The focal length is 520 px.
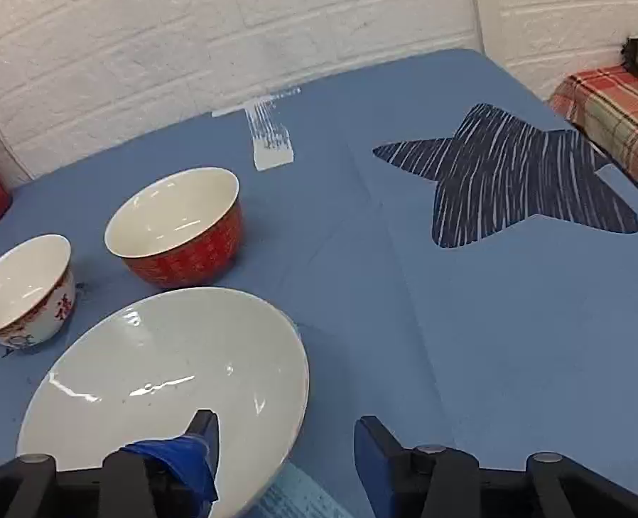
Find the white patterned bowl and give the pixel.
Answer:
(20, 295)

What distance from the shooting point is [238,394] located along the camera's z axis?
275 millimetres

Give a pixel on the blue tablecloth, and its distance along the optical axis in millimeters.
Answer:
(506, 331), 291 millimeters

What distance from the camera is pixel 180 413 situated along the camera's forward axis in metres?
0.283

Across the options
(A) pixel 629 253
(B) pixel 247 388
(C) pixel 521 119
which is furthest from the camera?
(C) pixel 521 119

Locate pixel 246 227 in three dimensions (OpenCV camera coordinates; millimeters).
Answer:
(-60, -27, 438)

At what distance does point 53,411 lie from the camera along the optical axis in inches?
10.12

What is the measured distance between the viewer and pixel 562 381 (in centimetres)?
25.6

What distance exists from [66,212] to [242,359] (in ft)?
1.313

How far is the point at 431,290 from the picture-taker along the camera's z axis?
0.332 metres

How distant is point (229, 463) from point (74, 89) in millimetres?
574

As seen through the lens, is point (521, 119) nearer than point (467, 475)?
No

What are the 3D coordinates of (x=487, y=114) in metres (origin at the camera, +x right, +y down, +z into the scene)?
(0.165, -0.143, 0.489)

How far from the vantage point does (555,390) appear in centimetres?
25.3

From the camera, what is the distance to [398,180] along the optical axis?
1.422ft

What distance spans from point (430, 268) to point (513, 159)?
0.477 ft

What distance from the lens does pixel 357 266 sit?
366 mm

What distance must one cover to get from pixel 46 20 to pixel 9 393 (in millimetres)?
474

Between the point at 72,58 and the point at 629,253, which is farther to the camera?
the point at 72,58
